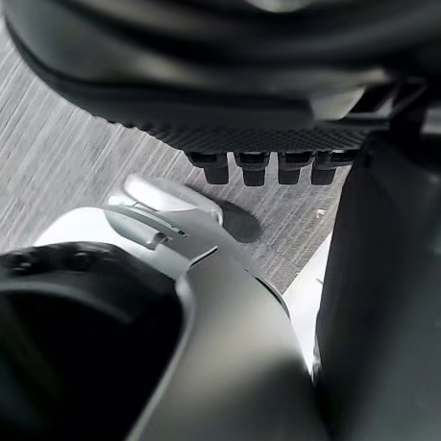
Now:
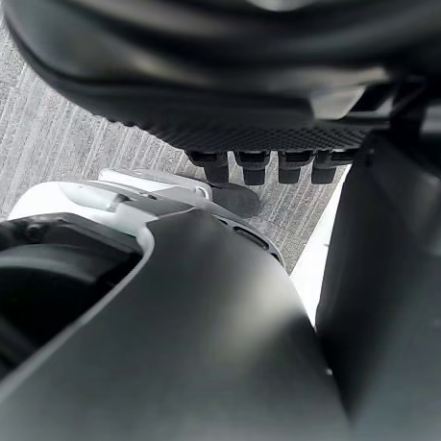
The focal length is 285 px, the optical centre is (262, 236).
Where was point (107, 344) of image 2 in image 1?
out of view
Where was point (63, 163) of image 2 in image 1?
[76, 155]
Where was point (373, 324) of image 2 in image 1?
on the gripper
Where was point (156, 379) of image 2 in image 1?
out of view
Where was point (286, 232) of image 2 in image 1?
[285, 260]
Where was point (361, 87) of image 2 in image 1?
on the gripper
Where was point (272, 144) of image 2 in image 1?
on the gripper
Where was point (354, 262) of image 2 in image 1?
on the gripper
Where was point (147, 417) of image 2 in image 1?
out of view
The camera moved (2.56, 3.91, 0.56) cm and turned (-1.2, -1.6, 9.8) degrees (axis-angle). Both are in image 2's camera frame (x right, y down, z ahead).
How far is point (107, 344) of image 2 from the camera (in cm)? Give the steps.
In image 1: out of view, so can't triangulate
Depth ≈ 5.6 cm
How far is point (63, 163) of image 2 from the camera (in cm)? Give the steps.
In image 1: (76, 155)
Lens distortion: small
With the camera's turn undone = (76, 155) rotated by (1.2, 1.6, -9.8) degrees = (75, 182)
Disparity in y = 182 − 163 = 19 px
Pixels from centre = 182 − 236 = -54 px
Depth = (focal length × move down − pixels from centre × move ahead) ÷ disparity = (285 × 3.91 − (-54) × 0.56) ÷ 19 = (1114.35 − (-30.24)) ÷ 19 = 1144.59 ÷ 19 = 60.2 cm
